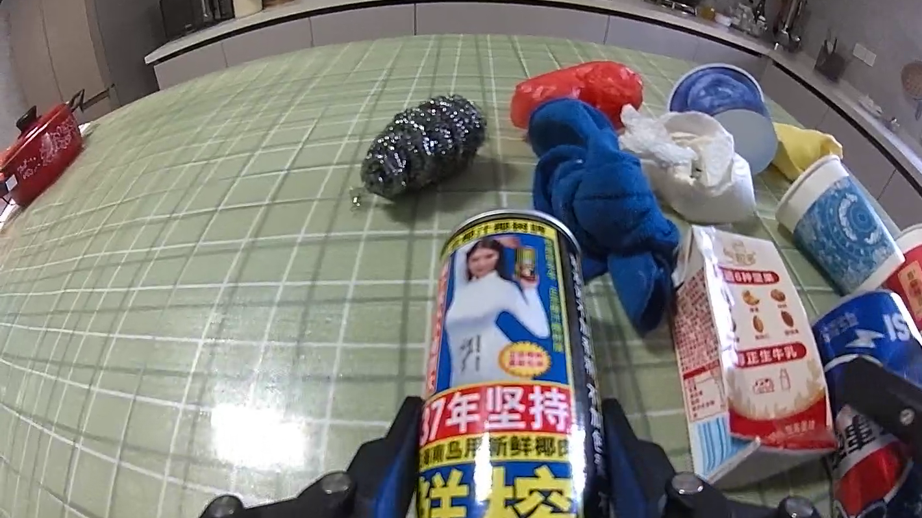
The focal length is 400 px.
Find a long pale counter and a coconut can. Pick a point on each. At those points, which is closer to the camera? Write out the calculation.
Long pale counter: pixel (403, 4), depth ≈ 109.8 cm
Coconut can: pixel (506, 415), depth ≈ 8.4 cm
Depths: 8.4 < 109.8
Answer: coconut can
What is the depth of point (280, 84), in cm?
31.1
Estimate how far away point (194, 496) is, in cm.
9.2
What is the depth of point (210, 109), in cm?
28.5
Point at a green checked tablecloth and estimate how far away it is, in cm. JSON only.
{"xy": [195, 267], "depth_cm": 15.3}
